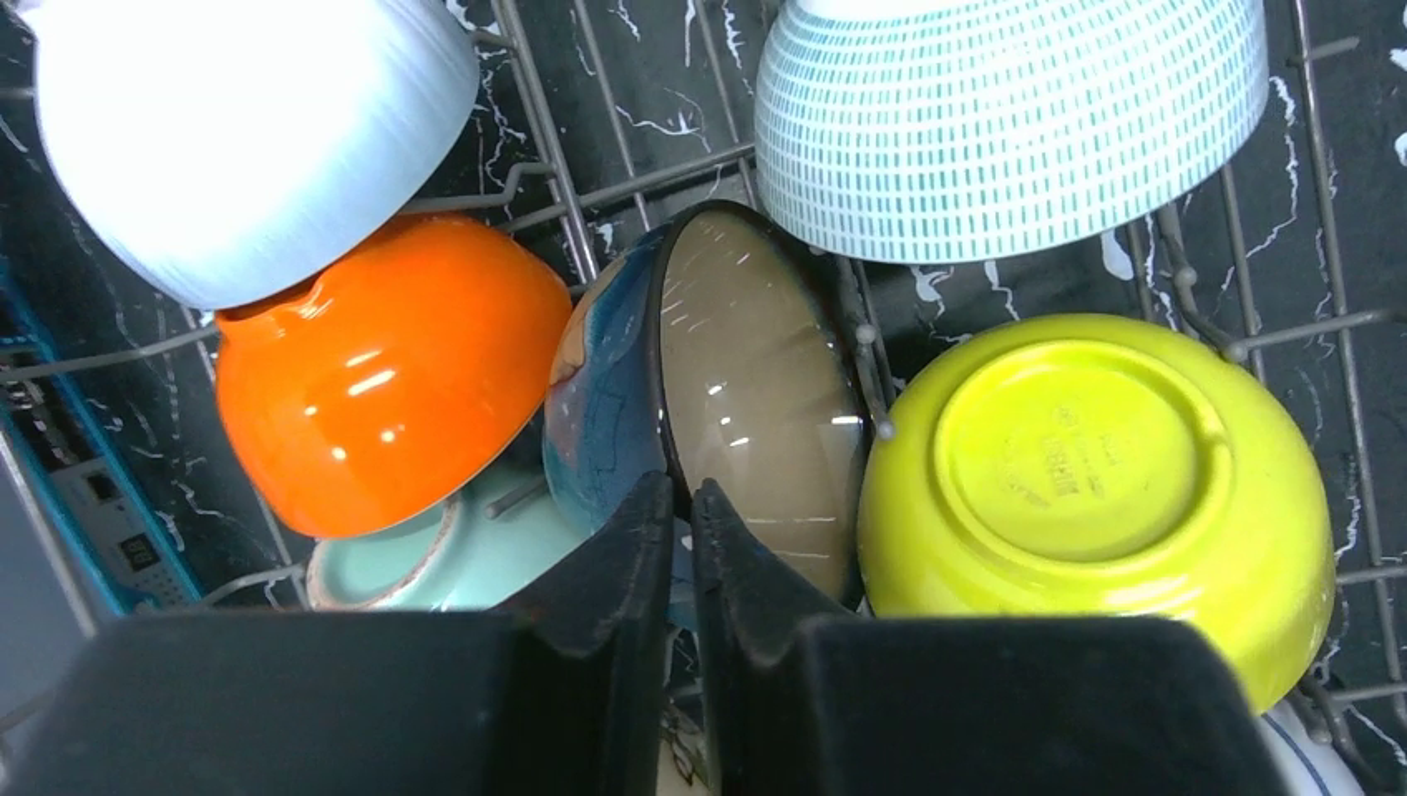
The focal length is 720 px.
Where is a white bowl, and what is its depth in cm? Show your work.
Position in the image: (251, 123)
Edge pixels: (47, 154), (445, 154)
Size in the image = 445 - 47 = 398 px
Physical size ~ 9.9 cm
Depth = focal length * physical size / size in the image = 720 * 9.9 / 398 = 17.9 cm
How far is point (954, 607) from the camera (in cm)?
16.0
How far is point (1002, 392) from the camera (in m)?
0.171
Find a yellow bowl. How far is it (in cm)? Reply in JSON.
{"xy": [1092, 481], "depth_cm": 15.6}
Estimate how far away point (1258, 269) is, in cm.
26.1
